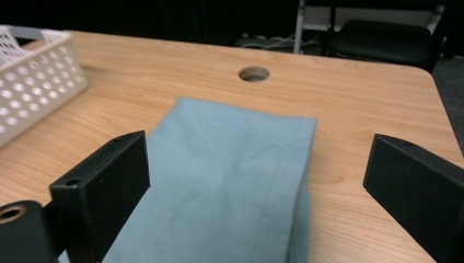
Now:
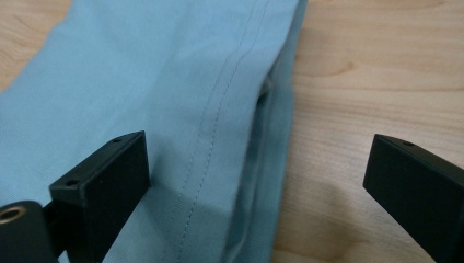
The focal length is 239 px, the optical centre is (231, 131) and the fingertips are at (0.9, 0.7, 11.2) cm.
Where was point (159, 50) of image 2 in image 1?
[226, 160]
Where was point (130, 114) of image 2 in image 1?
[209, 198]
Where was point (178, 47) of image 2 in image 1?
[241, 160]
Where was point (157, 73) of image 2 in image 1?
[225, 174]
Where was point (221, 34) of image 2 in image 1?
[268, 156]
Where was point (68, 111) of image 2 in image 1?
[165, 193]
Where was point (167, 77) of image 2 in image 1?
[234, 177]
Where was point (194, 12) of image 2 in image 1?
[250, 140]
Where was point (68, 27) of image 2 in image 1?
[160, 136]
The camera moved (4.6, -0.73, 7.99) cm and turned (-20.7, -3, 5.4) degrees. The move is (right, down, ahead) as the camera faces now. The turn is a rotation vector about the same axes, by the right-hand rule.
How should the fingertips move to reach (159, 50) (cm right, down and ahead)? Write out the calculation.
Match in image 1: (226, 160)
Lens distortion: small
Corrected for the turn = (226, 160) rotated by (20.7, 3, -5.4) degrees = (237, 72)
Parallax in x = 237 - 159 = 78 px
Pixels from centre = 237 - 231 = 6 px
Depth = (focal length * move right - pixels from centre * move ahead) / parallax = (239 * 4.6 - 6 * 7.99) / 78 = (1099.4 - 47.94) / 78 = 1051.46 / 78 = 13.5 cm
Right of the camera = (x - centre x) * depth / focal length = (159 - 231) * 13.5 / 239 = -4.1 cm
Down from the camera = (y - centre y) * depth / focal length = (50 - 131) * 13.5 / 239 = -4.6 cm
From the fingertips = (right, down, depth) - fingertips = (-4.1, -4.6, 13.5) - (0.9, 0.7, 11.2) = (-5.0, -5.3, 2.3) cm
Between the fingers? no
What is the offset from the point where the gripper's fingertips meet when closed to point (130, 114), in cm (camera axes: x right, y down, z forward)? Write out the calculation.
Match in image 1: (209, 198)
Lens distortion: small
Corrected for the turn = (209, 198) rotated by (20.7, 3, -5.4) degrees = (224, 111)
Parallax in x = 224 - 130 = 94 px
Pixels from centre = 224 - 231 = -7 px
Depth = (focal length * move right - pixels from centre * move ahead) / parallax = (239 * 4.6 - (-7) * 7.99) / 94 = (1099.4 - (-55.93)) / 94 = 1155.33 / 94 = 12.3 cm
Right of the camera = (x - centre x) * depth / focal length = (130 - 231) * 12.3 / 239 = -5.2 cm
Down from the camera = (y - centre y) * depth / focal length = (114 - 131) * 12.3 / 239 = -0.9 cm
From the fingertips = (right, down, depth) - fingertips = (-5.2, -0.9, 12.3) - (0.9, 0.7, 11.2) = (-6.1, -1.6, 1.1) cm
Between the fingers? no
